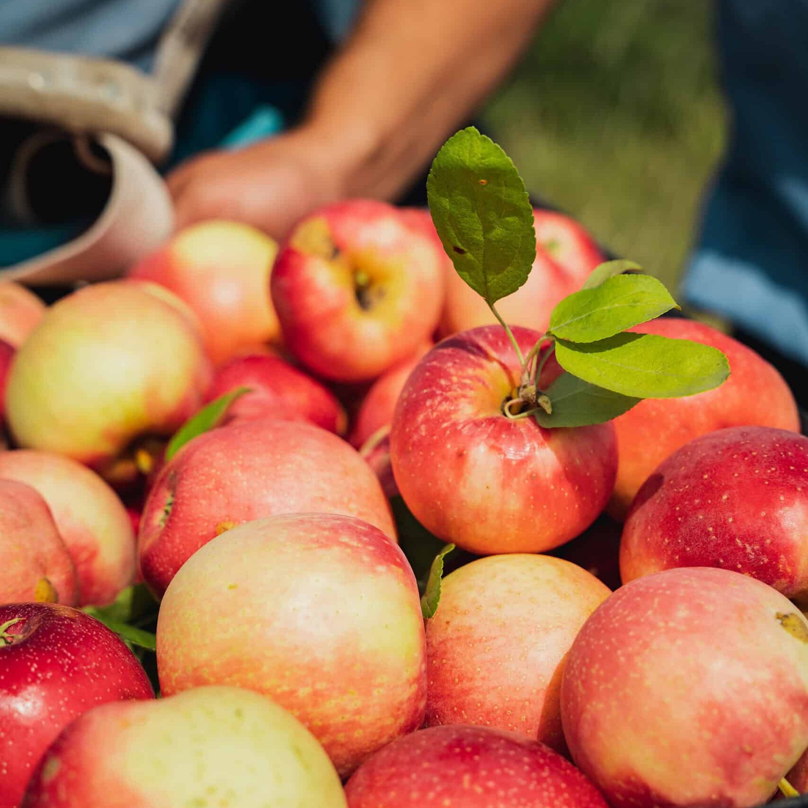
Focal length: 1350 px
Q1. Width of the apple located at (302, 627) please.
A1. 7.4 cm

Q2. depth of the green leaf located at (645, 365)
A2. 39.0 cm

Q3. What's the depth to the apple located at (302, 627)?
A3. 36.3 cm

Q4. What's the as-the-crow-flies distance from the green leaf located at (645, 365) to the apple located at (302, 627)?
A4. 12.3 cm

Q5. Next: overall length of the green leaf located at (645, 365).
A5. 5.0 cm

